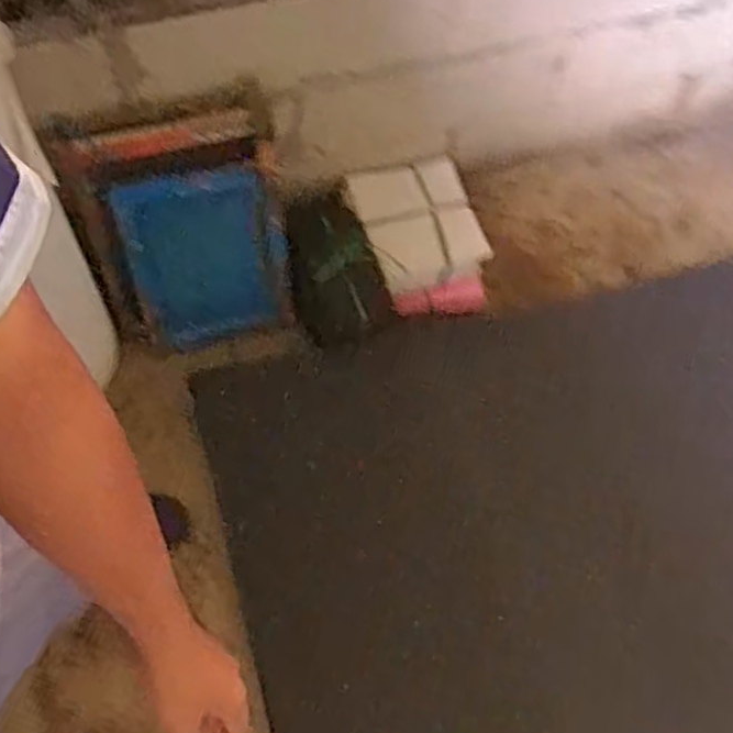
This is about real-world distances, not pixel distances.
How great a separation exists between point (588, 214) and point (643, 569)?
771 mm

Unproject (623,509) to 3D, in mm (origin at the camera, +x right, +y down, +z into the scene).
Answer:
(553, 307, 1705)

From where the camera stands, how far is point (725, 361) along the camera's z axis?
1657mm

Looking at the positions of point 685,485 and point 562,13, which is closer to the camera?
point 562,13

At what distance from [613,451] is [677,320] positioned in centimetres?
31.2

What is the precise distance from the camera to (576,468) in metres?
1.733

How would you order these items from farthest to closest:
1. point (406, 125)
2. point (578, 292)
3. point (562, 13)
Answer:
point (578, 292)
point (406, 125)
point (562, 13)

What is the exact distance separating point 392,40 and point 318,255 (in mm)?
408

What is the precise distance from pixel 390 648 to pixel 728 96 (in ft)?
4.743

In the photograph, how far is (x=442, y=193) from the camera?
1.624 metres

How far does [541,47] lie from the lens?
1.443 m

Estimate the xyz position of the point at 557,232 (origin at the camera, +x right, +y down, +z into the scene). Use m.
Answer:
(0.428, -0.300, 1.776)

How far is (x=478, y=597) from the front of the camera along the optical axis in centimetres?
173.3

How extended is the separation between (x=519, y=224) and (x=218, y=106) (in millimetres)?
762

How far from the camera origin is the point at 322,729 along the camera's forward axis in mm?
1683

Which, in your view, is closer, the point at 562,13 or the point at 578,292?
the point at 562,13

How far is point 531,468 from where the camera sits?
5.742 ft

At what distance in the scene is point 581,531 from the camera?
1.707 meters

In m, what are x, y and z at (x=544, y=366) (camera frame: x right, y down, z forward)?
(0.400, 0.000, 1.779)

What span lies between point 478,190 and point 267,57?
2.030 feet

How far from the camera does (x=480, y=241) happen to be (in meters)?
1.624

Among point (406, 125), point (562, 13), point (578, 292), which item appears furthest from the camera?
point (578, 292)

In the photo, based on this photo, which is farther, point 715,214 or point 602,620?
point 715,214
